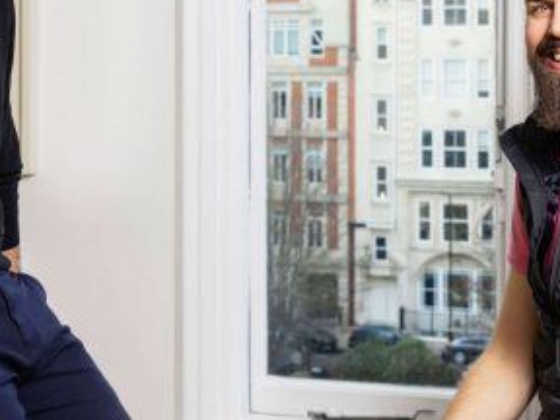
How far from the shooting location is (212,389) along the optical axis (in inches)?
106

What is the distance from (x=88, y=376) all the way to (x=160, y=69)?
72 centimetres

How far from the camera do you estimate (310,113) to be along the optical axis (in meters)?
2.70

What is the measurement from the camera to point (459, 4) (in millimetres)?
2594

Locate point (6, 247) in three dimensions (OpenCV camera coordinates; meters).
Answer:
(-0.51, 0.07, 2.40)

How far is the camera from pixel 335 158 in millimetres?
2709

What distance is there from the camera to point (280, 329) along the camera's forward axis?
2787 millimetres

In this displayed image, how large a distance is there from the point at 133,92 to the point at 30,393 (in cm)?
76

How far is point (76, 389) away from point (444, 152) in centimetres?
93

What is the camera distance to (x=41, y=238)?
8.96 ft

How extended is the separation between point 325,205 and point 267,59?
333 millimetres

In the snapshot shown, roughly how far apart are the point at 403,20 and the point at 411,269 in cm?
52

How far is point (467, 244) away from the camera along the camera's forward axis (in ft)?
8.73

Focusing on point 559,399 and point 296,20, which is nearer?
point 559,399

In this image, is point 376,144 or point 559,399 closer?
point 559,399

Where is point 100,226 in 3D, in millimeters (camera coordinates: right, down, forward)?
(-378, 34, 2704)

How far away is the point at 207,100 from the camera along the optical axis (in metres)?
2.61

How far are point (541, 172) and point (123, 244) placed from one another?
1.00m

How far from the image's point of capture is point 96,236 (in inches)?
107

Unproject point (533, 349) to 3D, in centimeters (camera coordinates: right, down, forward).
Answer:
(42, 23, 217)
